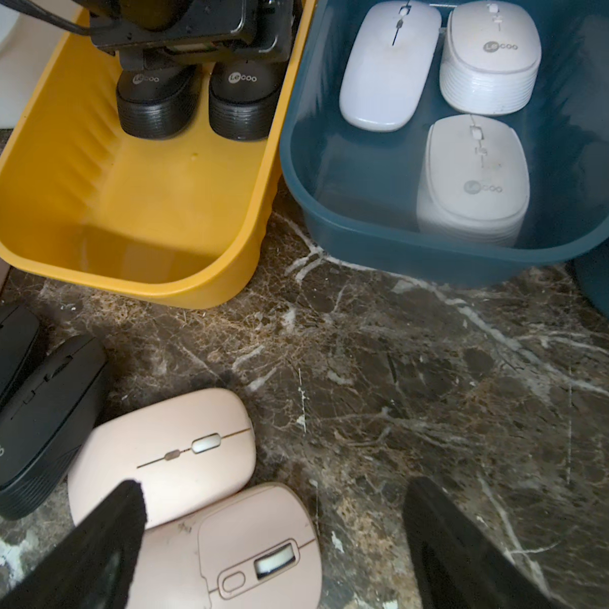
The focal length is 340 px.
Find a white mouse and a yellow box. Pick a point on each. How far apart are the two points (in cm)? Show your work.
White mouse: at (396, 41), depth ≈ 23.9 cm
Yellow box: at (115, 212), depth ≈ 26.0 cm
Offset across the image ≈ 23.2 cm
Depth offset = 26.0 - 23.9 = 2.1 cm
Total distance = sqrt(offset across the image^2 + depth offset^2) = sqrt(23.2^2 + 2.1^2) = 23.3 cm
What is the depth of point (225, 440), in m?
0.184
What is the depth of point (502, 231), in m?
0.191
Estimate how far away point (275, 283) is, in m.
0.229
